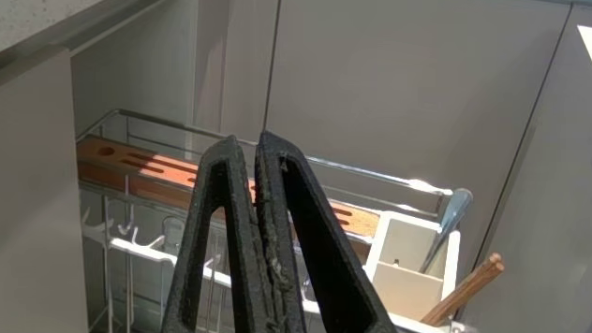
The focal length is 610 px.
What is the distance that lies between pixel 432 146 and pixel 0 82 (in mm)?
564

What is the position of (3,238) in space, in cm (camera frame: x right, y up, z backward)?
(-21.3, -5.2, -41.5)

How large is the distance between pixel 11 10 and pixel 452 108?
1.853 ft

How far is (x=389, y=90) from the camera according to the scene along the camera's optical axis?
784mm

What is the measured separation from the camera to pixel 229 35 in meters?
0.791

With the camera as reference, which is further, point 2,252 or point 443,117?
point 443,117

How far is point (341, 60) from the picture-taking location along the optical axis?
2.557ft

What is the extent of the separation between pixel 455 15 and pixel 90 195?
466mm

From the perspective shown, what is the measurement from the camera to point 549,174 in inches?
23.81

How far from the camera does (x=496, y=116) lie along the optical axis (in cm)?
76.9

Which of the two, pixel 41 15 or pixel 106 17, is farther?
pixel 106 17

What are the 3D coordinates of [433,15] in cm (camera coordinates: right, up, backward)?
(15.1, 17.2, -72.8)

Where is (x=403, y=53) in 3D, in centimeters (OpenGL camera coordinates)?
(12.3, 13.5, -75.8)

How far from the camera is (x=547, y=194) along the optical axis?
1.941 ft

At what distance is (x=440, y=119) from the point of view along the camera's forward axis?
0.786 meters

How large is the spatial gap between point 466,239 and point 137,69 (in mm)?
491

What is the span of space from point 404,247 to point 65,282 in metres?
0.336

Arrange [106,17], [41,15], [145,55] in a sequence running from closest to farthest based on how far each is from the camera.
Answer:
[41,15] < [106,17] < [145,55]

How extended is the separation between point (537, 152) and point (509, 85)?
9.5cm

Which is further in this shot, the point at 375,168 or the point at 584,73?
the point at 375,168

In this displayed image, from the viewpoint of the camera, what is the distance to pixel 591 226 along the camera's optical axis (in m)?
0.440

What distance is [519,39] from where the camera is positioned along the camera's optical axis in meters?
0.720

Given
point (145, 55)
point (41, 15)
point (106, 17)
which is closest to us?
point (41, 15)
